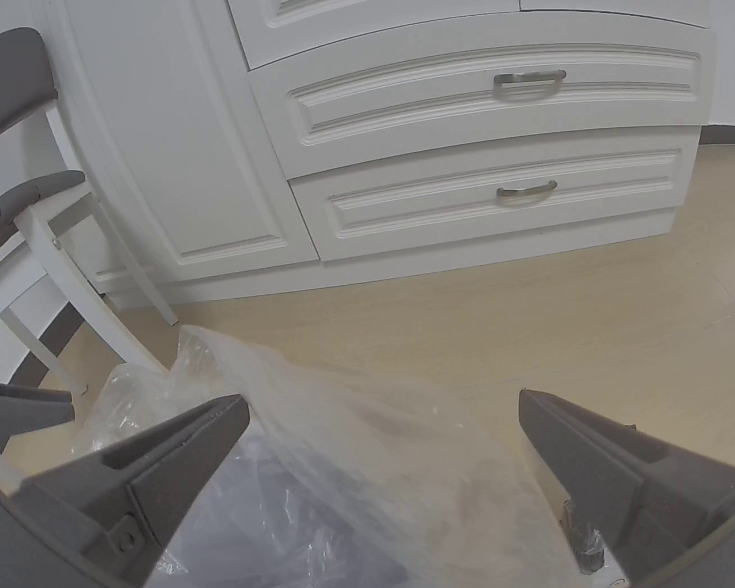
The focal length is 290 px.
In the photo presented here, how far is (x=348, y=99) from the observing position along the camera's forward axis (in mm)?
357

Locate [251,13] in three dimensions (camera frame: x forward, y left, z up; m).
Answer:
(0.278, 0.169, 0.381)

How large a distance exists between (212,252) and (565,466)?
677mm

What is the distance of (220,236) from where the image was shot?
22.11 inches

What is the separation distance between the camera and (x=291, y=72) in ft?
1.094

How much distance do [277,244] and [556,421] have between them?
1.846ft

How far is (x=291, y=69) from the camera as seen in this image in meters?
0.330

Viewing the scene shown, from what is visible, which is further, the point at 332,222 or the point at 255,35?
the point at 332,222

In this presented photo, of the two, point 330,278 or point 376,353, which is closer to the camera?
point 376,353

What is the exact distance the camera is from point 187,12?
0.267 metres

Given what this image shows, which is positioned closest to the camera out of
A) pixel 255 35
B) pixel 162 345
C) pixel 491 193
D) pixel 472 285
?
pixel 255 35

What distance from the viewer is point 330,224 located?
524 mm

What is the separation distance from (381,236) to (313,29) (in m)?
0.358

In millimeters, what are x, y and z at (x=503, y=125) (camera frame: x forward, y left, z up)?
(358, -202, 242)

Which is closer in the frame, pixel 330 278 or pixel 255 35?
pixel 255 35

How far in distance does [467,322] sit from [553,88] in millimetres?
395

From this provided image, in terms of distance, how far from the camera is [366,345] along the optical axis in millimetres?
513

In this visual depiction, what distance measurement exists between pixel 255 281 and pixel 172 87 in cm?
43.3

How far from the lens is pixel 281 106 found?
36.9 cm

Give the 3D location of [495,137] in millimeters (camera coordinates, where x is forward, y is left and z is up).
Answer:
(373, -192, 229)

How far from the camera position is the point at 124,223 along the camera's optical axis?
55.3cm

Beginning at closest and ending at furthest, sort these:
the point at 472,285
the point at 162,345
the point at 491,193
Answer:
the point at 491,193 → the point at 472,285 → the point at 162,345

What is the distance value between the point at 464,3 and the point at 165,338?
0.900 m
